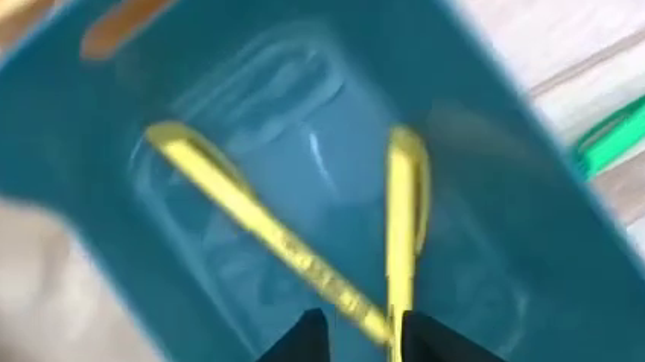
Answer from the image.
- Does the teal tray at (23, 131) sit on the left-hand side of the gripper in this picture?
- yes
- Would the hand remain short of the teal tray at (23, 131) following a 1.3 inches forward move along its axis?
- yes
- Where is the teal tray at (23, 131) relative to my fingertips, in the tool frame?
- left: 4.2 inches; up: 1.4 inches; forward: 2.7 inches
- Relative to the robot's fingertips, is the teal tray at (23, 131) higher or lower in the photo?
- higher
